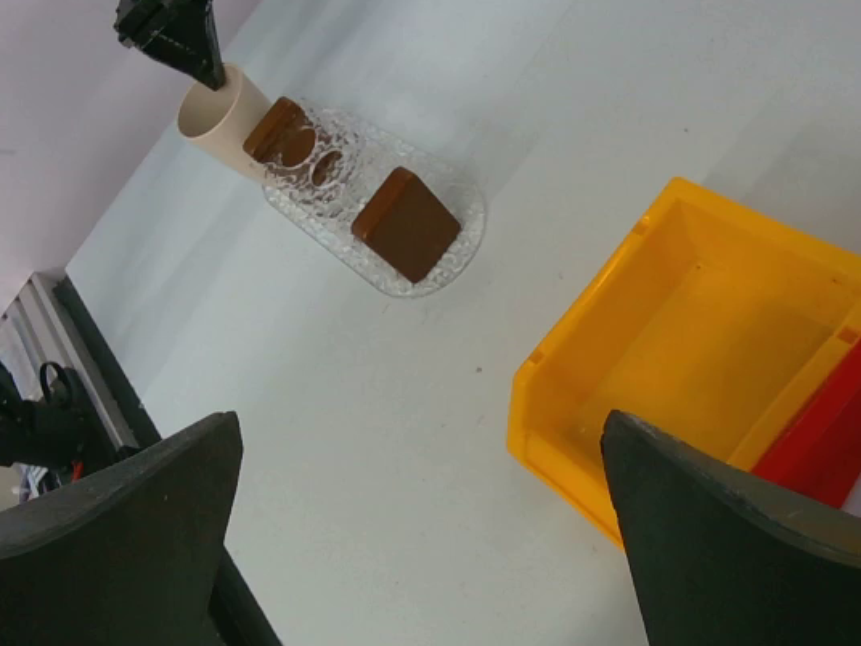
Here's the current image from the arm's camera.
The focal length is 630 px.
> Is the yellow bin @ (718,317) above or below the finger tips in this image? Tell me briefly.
The yellow bin @ (718,317) appears above the finger tips in the image.
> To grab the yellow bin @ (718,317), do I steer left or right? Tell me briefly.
Right for the yellow bin @ (718,317).
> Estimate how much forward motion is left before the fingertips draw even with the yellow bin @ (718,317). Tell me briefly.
Around 17.2 cm to go.
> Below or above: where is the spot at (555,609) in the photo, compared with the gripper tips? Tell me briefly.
The spot at (555,609) appears below the gripper tips in the photo.
